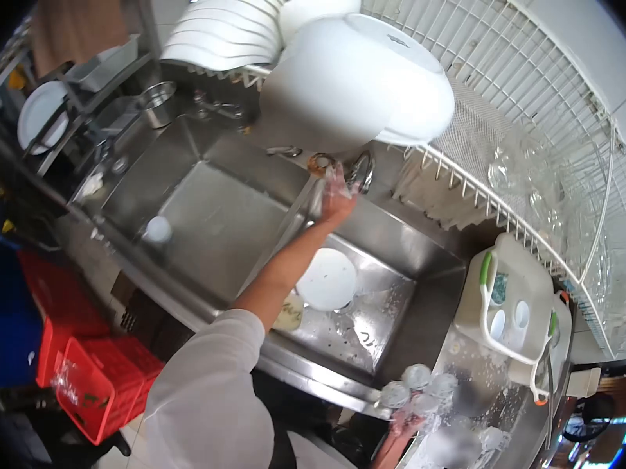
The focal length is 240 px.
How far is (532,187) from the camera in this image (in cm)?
30.3

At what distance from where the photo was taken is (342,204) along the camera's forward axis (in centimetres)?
60.7

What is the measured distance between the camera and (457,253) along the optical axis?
0.745 m

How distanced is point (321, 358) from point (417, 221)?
2.192ft

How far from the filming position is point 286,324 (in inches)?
36.95

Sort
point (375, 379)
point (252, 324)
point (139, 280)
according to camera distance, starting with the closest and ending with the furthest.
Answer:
point (252, 324)
point (139, 280)
point (375, 379)

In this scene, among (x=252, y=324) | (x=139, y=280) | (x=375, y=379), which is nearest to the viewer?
(x=252, y=324)

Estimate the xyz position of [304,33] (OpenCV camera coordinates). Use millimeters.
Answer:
(-10, -204, 180)

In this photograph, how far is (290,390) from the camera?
0.509m

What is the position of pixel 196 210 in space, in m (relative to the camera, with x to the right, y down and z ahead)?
(-0.507, -0.108, 0.960)

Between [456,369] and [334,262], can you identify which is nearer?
[456,369]

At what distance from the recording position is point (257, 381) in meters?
0.508

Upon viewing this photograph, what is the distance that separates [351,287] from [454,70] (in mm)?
896

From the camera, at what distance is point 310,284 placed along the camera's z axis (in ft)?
3.236

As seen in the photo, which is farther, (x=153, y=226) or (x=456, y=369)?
(x=153, y=226)

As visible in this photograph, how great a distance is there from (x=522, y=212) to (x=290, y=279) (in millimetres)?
442

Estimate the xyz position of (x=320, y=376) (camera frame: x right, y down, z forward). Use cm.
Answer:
(1.8, 37.9, 56.4)

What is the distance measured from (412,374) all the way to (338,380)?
0.233 meters

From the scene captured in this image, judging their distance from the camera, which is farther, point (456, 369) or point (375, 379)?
point (375, 379)

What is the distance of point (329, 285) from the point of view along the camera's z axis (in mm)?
1000

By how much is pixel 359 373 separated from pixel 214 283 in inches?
28.62

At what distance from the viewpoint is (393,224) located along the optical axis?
3.580 ft

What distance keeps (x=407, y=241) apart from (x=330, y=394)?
2.629 feet
